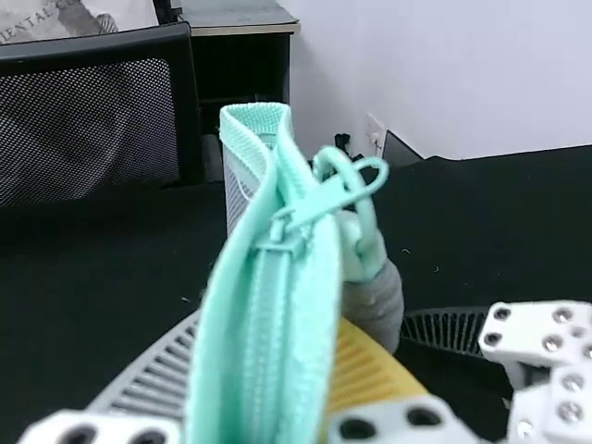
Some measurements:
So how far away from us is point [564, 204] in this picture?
45.9 centimeters or so.

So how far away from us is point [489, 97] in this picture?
108.5 centimeters or so.

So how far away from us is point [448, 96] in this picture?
123.2 centimeters or so.

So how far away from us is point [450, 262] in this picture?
38.6 centimeters or so.

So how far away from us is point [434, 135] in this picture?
132.5 centimeters or so.

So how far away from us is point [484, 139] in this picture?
112.9 centimeters or so.

